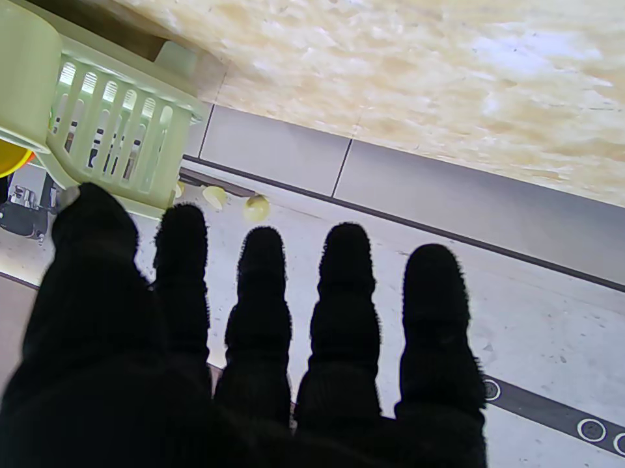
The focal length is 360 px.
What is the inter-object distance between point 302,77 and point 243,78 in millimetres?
93

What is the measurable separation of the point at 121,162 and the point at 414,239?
16.14 inches

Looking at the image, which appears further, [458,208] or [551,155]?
[458,208]

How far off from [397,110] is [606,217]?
34.4cm

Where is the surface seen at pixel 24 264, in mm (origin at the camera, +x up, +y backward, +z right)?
(-58, -622, -556)

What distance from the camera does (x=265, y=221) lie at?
0.579m

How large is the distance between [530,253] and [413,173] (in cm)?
19.3

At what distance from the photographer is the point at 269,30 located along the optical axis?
304 mm

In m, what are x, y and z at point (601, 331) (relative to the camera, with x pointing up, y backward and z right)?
(-0.131, -0.516, 0.384)

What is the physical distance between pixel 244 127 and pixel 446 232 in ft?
1.189

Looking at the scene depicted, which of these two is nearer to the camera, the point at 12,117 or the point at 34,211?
the point at 12,117

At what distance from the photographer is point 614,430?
50.7 cm

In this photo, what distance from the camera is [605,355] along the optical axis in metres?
0.514

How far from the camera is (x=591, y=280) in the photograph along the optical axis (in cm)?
52.0

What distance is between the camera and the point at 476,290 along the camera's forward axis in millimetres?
538

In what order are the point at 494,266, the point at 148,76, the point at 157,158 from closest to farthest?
the point at 148,76
the point at 157,158
the point at 494,266

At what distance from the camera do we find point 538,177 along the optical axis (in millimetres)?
466

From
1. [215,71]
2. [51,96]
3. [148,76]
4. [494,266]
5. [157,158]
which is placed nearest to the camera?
[51,96]

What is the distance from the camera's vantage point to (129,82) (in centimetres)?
35.0

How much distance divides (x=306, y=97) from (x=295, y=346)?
37.2 centimetres

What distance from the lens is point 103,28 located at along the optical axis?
15.59 inches

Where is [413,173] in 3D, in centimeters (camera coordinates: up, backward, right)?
(9.0, -55.1, 14.8)
